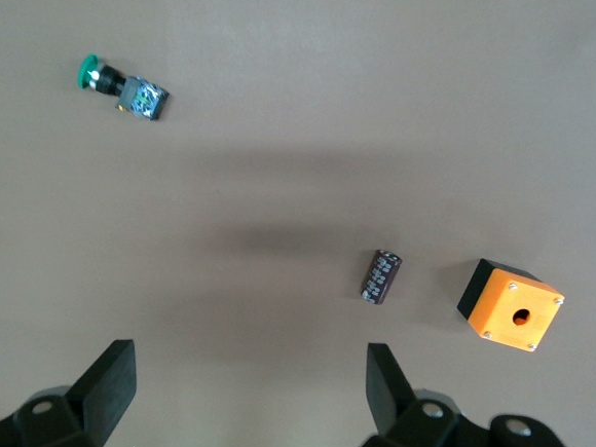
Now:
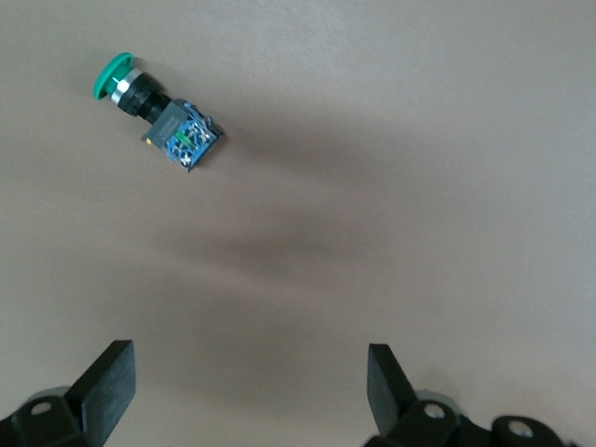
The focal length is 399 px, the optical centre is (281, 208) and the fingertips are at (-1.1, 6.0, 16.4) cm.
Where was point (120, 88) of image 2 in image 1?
[94, 77]
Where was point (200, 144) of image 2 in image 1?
[153, 100]
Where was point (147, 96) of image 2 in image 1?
[112, 77]
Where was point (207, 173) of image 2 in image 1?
[165, 121]
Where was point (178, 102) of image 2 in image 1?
[132, 77]
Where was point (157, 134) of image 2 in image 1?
[124, 100]
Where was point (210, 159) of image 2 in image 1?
[164, 112]
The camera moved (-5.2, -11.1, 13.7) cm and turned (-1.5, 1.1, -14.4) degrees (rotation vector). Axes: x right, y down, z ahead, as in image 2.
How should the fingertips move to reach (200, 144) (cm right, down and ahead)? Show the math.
In image 1: (153, 100)
Lens distortion: small
Without the rotation = (153, 100) rotated by (1.5, -1.1, 14.4) degrees = (176, 58)
Parallax in y = 58 - 144 = -86 px
Pixels from centre = 58 - 208 = -150 px
Depth = (focal length × move down - pixels from centre × move ahead) / parallax = (399 × (-11.1) - (-150) × 13.7) / (-86) = (-4428.9 - (-2055)) / (-86) = -2373.9 / (-86) = 27.6 cm
Right of the camera = (x - centre x) × depth / focal length = (200 - 281) × 27.6 / 399 = -5.6 cm
Down from the camera = (y - centre y) × depth / focal length = (144 - 208) × 27.6 / 399 = -4.4 cm
Offset = (right, down, depth) - fingertips = (-5.6, -4.4, 27.6) - (-1.1, 6.0, 16.4) = (-4.5, -10.4, 11.2) cm
Between the fingers? no
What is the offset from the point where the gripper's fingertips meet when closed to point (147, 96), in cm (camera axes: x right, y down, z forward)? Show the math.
In image 1: (112, 77)
Lens distortion: small
Without the rotation = (112, 77) rotated by (1.5, -1.1, 14.4) degrees = (141, 25)
Parallax in y = 25 - 96 = -71 px
Pixels from centre = 25 - 208 = -183 px
Depth = (focal length × move down - pixels from centre × move ahead) / parallax = (399 × (-11.1) - (-183) × 13.7) / (-71) = (-4428.9 - (-2507.1)) / (-71) = -1921.8 / (-71) = 27.1 cm
Right of the camera = (x - centre x) × depth / focal length = (147 - 281) × 27.1 / 399 = -9.1 cm
Down from the camera = (y - centre y) × depth / focal length = (96 - 208) × 27.1 / 399 = -7.6 cm
Offset = (right, down, depth) - fingertips = (-9.1, -7.6, 27.1) - (-1.1, 6.0, 16.4) = (-8.0, -13.6, 10.7) cm
Between the fingers? no
